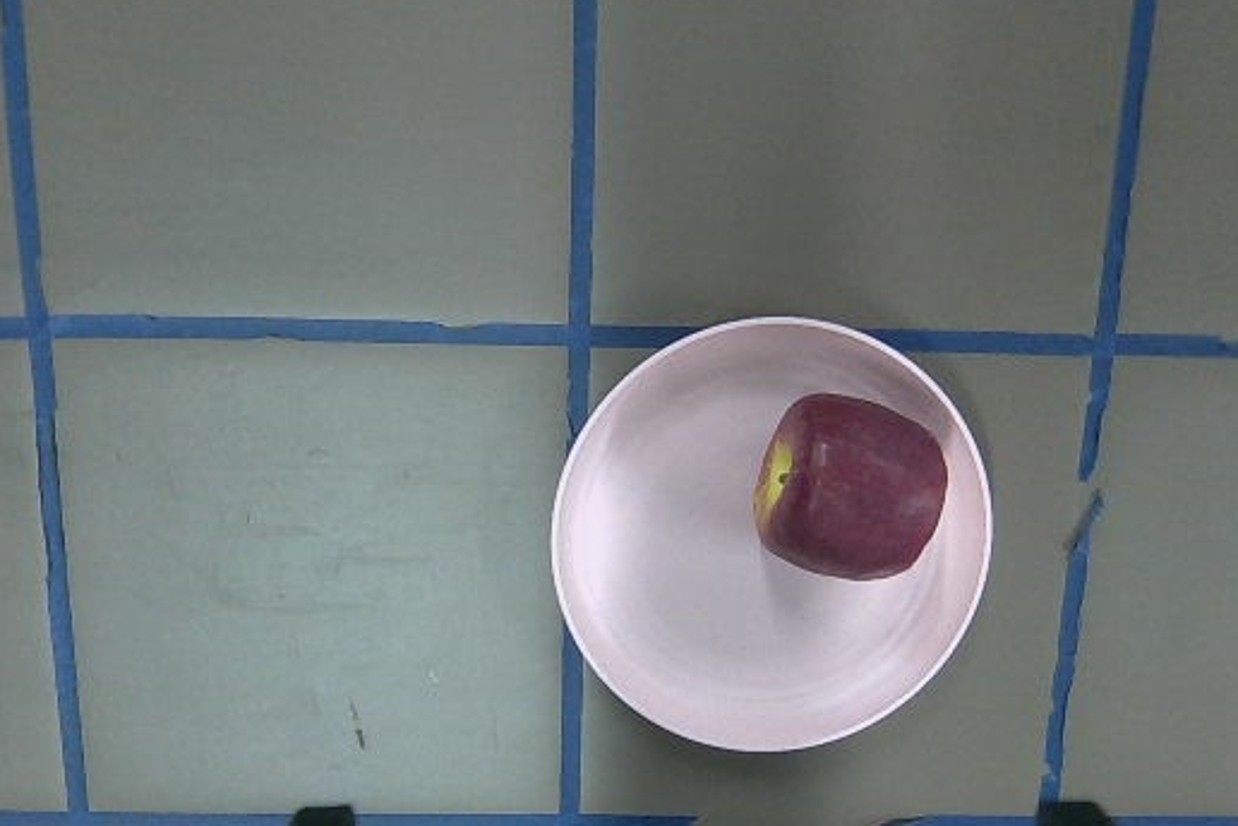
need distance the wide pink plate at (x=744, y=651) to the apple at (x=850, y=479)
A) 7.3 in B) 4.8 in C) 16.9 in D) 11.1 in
B
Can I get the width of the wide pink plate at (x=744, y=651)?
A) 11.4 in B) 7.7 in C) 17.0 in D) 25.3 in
B
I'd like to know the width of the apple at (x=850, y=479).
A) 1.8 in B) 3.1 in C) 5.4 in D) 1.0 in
B
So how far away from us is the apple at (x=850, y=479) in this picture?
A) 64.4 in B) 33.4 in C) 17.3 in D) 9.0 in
C
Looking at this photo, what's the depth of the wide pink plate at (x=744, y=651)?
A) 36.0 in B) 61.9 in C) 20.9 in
C
